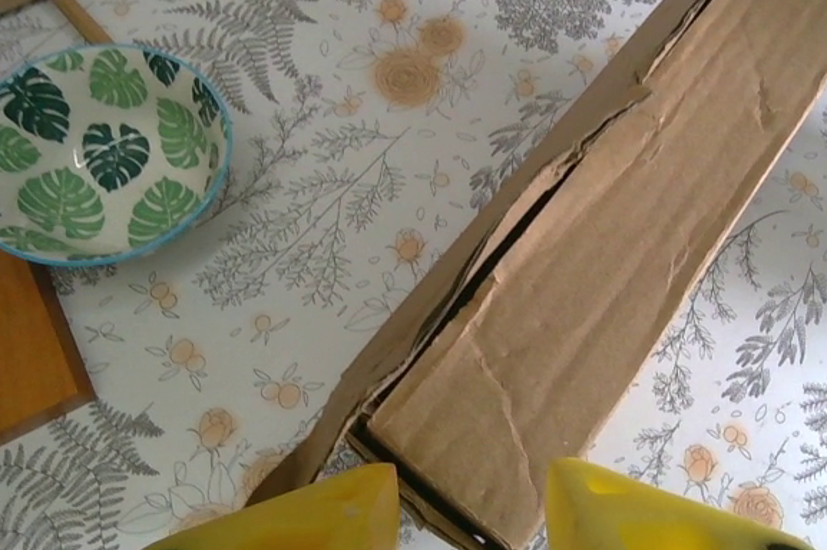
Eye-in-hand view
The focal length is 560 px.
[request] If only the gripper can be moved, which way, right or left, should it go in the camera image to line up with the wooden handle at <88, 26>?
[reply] left
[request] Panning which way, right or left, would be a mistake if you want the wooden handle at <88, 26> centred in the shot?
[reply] right
